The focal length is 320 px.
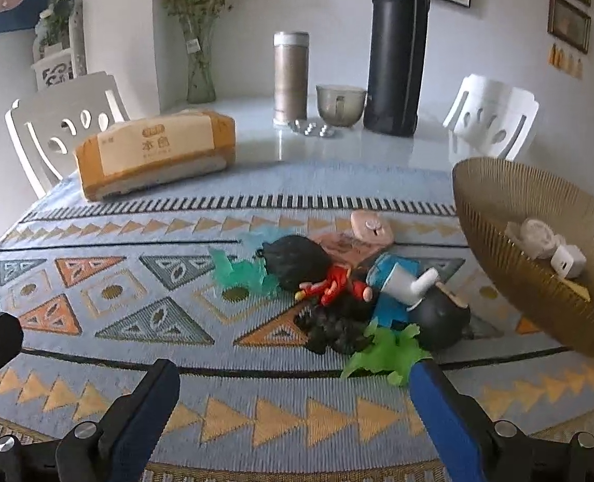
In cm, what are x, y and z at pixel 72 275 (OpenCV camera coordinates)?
(-19.4, 2.4, 22.7)

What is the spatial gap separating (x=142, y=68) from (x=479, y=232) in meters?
0.917

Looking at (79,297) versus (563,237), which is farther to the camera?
(563,237)

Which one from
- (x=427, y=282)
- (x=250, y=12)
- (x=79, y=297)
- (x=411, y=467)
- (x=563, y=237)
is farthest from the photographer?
(x=250, y=12)

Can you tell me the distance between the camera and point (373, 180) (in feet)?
1.275

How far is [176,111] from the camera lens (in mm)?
811

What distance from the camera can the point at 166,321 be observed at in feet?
0.636

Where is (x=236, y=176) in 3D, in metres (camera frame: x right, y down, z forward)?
(-0.073, -0.080, 0.385)

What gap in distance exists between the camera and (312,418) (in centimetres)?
14.3

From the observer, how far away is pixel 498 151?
0.642 metres

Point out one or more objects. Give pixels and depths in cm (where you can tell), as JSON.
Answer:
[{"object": "tissue pack", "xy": [156, 152], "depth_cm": 33.9}, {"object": "glass cup", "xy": [341, 103]}, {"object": "vase", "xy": [201, 64], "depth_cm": 83.7}, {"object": "white tape dispenser", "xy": [533, 232], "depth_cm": 27.3}, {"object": "steel flask", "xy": [291, 74], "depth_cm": 56.3}, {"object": "tall black thermos", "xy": [398, 48], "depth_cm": 48.6}]

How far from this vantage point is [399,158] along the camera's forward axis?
0.475 metres

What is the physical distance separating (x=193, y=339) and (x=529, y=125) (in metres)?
0.757

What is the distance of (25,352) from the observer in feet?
0.514

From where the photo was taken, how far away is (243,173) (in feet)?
1.286

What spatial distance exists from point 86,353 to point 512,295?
0.280 metres

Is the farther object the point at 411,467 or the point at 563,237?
the point at 563,237

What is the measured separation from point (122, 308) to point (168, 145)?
216 mm
